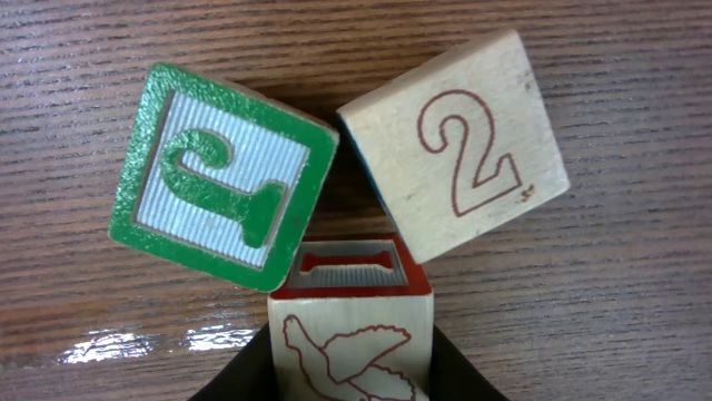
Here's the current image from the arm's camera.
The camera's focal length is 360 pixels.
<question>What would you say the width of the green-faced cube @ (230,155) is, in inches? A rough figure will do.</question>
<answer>Approximately 1in</answer>
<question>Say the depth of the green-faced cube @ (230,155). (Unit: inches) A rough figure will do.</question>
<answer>Approximately 2in</answer>
